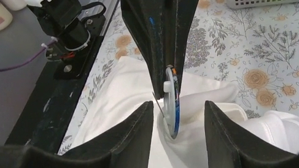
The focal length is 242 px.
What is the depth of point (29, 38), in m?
0.650
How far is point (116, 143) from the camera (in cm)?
8.2
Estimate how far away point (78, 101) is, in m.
0.470
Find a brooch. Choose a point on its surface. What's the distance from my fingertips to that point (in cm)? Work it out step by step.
Where the fingertips would meet: pixel (178, 106), depth ≈ 14.9 cm
Brooch: pixel (173, 103), depth ≈ 12.8 cm
Ahead = object depth - fingertip depth = 12.8 - 14.9 = -2.1 cm
Right of the fingertips ≈ -0.2 cm
Down from the fingertips ≈ -0.4 cm
Straight-line distance = √(ahead² + right² + down²) = √((-2.1)² + (-0.2)² + (-0.4)²) = 2.1 cm
